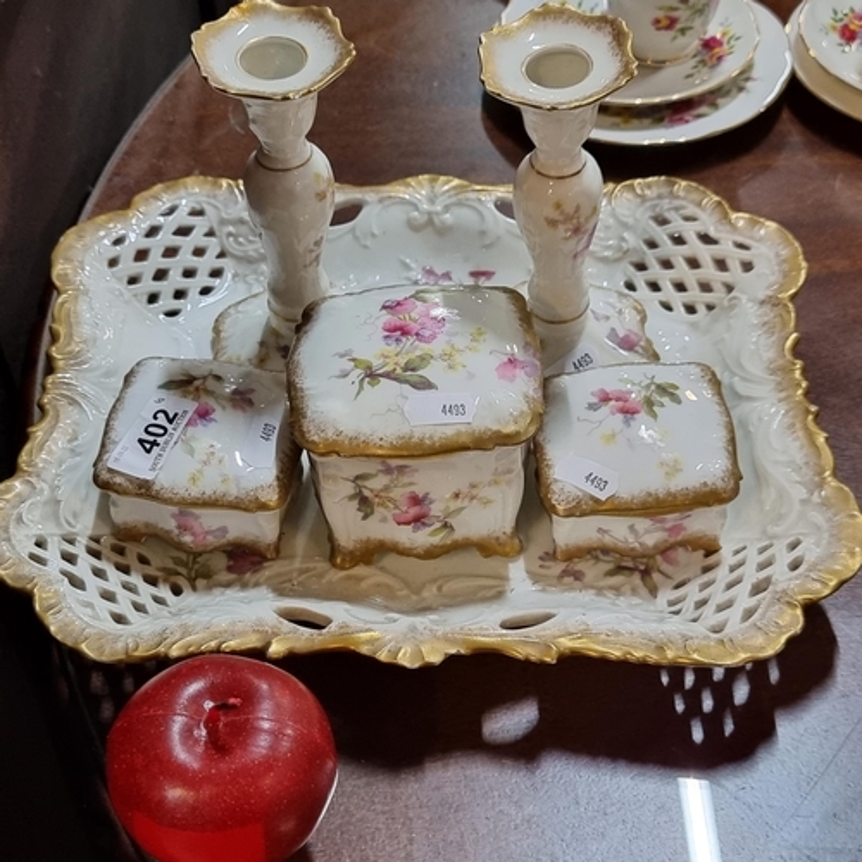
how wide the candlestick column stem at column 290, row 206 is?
3.5 centimetres.
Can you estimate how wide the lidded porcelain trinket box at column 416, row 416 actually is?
9.6 centimetres.
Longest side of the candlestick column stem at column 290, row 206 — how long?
9.7 centimetres.
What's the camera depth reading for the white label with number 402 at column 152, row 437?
61.3 centimetres.
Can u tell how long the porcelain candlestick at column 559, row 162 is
13.9 centimetres.
